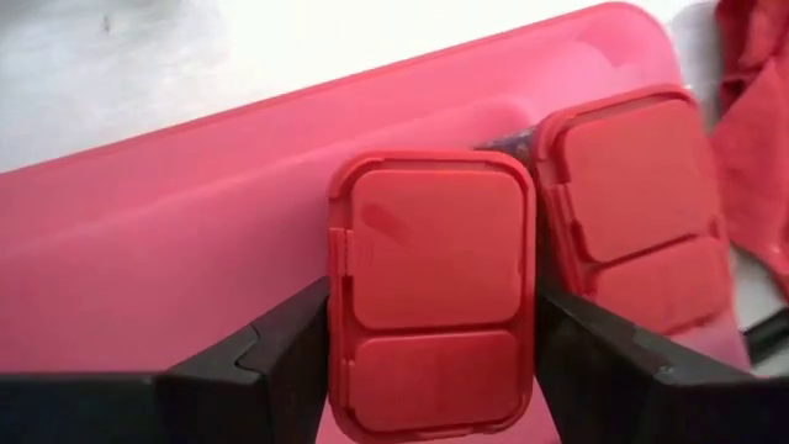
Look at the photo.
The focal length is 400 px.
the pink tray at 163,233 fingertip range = 13 cm
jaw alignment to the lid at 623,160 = right by 5 cm; up by 4 cm
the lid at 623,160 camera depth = 10 cm
